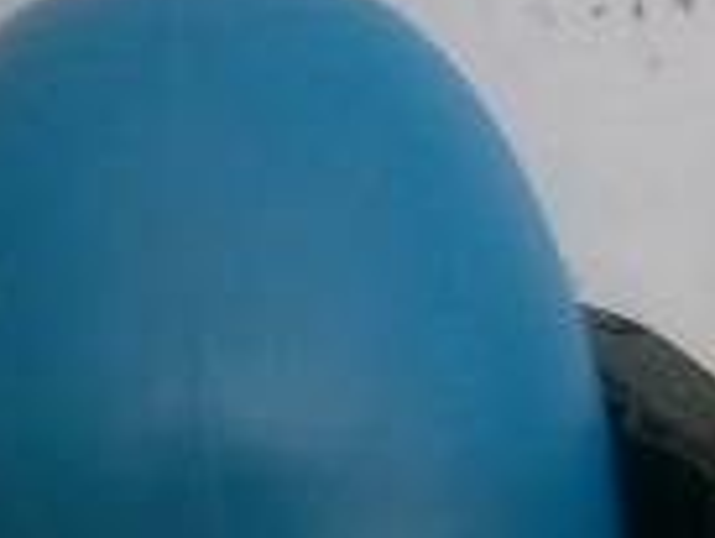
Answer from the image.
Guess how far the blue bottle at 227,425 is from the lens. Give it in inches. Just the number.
2.8
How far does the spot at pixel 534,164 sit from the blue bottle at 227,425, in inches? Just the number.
8.8
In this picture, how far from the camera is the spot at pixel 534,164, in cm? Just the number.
28.5
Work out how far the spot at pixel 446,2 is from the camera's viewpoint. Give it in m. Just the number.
0.272
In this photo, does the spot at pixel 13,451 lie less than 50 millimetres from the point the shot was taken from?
nope
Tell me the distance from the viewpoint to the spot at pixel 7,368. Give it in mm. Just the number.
72
